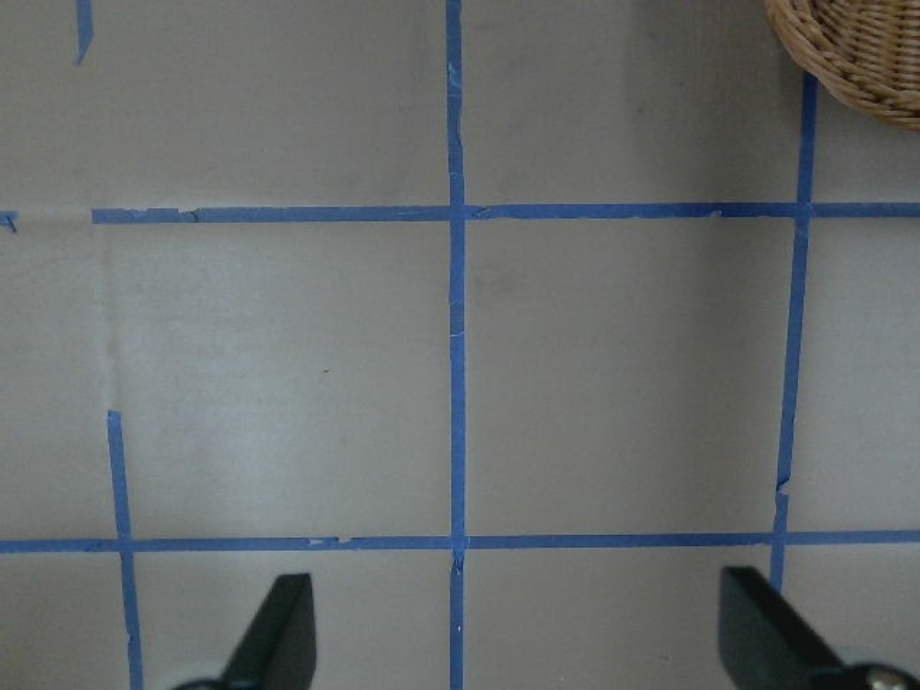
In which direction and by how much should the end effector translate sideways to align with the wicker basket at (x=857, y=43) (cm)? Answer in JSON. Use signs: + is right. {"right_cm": 24.4}
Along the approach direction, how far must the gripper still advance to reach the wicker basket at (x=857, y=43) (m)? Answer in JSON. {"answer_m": 0.291}
